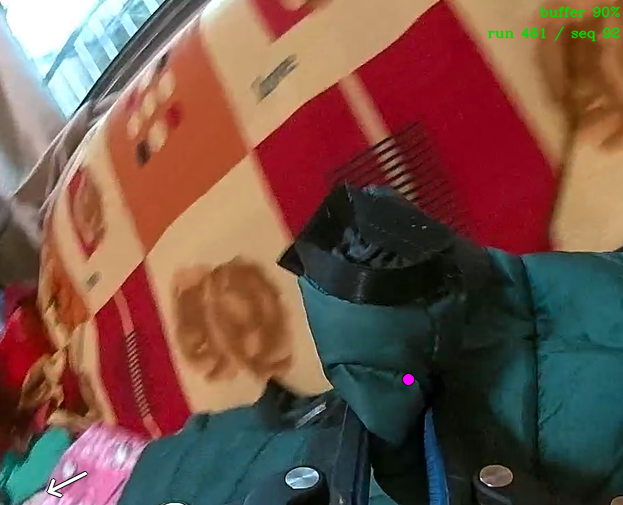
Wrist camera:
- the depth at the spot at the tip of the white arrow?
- 21.5 in
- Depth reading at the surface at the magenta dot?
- 3.7 in
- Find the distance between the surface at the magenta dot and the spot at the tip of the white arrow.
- 30.1 in
